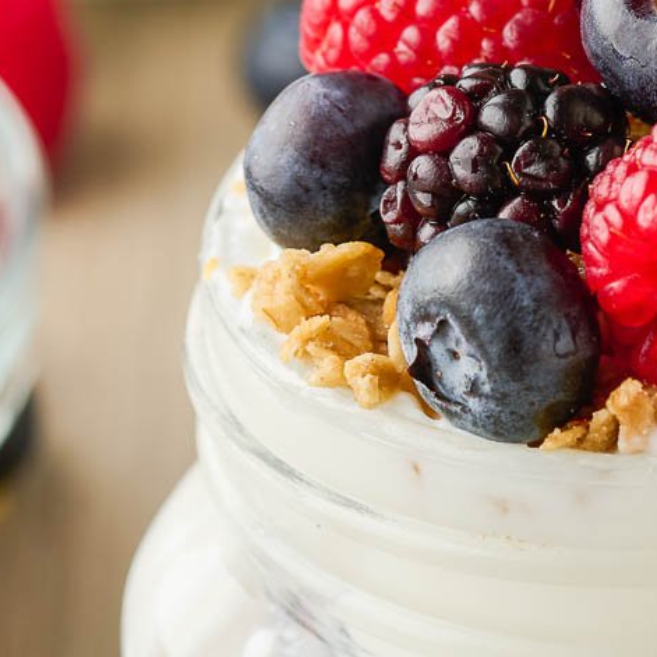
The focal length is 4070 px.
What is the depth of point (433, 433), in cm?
27.9
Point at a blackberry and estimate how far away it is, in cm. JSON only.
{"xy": [495, 152], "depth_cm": 27.9}
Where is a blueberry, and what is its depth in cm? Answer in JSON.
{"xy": [498, 328], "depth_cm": 27.1}
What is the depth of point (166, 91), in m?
0.474
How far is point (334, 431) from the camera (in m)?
0.284
